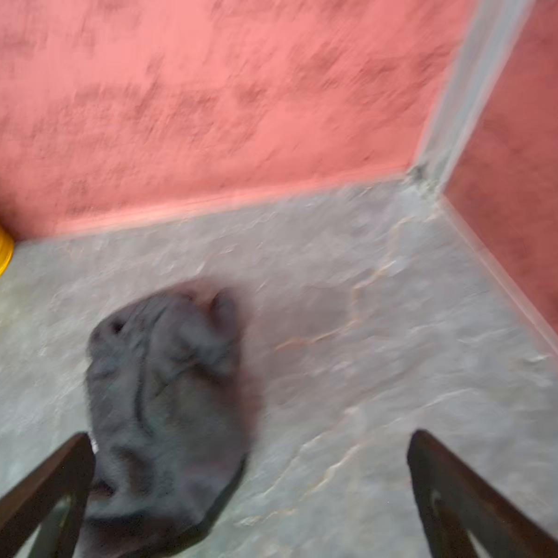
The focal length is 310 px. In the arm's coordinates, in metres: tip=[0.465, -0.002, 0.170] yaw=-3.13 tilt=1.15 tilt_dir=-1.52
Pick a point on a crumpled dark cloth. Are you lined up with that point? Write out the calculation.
Crumpled dark cloth: at (166, 386)
Where the gripper would land if lowered straight down: (270, 511)
Error right in the picture: about -0.076 m
Error up in the picture: about 0.070 m
Picture right, in the arm's axes = (cos(yaw), sin(yaw)) = (cos(-3.13), sin(-3.13)) = (-1.000, -0.012)
Picture up, in the arm's axes = (-sin(yaw), cos(yaw)) = (0.012, -1.000)
Move = error right * picture right + error up * picture up = -0.076 * (-1.000, -0.012) + 0.070 * (0.012, -1.000) = (0.077, -0.069) m
Target = tip + move = (0.465, -0.002) + (0.077, -0.069) = (0.542, -0.071) m
Length of the move = sqrt(0.077^2 + (-0.069)^2) = 0.103 m
Lined up (within 0.02 m)? 0.103 >= 0.02, so no
